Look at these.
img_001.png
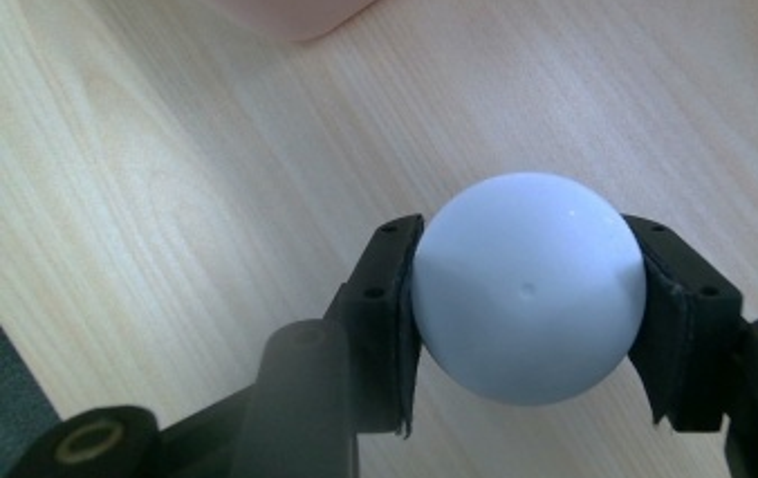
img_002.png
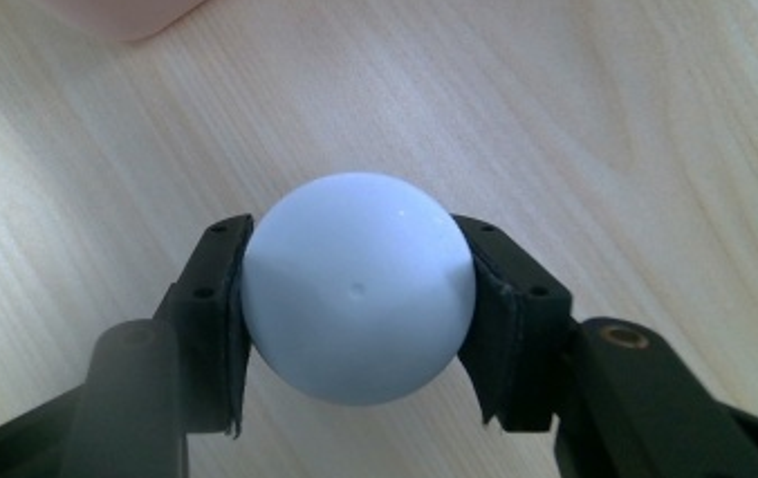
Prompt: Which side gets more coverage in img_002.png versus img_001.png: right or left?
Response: right

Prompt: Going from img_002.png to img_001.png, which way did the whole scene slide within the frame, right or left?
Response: right

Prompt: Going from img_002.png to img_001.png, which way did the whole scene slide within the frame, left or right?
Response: right

